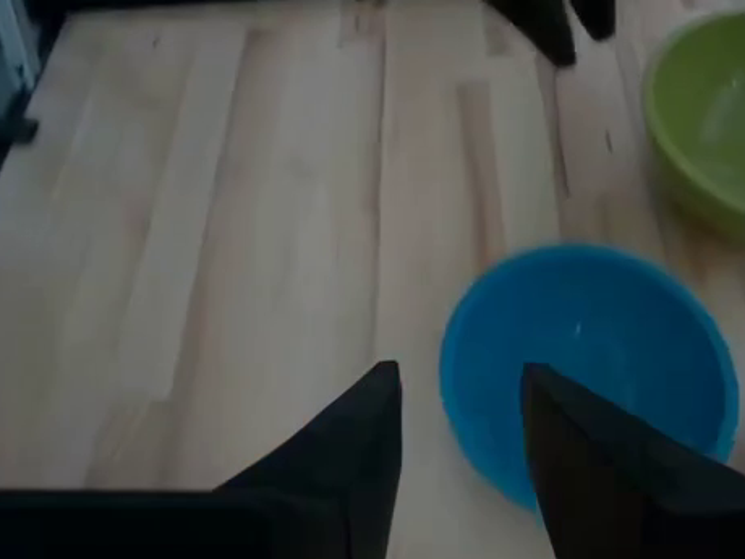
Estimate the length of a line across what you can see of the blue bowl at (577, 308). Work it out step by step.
Actual span ≈ 15.2 cm
Edges: (443, 403), (717, 332)
Span in the image = sqrt((717 - 443)^2 + (403 - 332)^2) = 283 px
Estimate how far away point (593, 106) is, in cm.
44.7
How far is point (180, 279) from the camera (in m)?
0.392
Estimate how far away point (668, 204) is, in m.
0.397
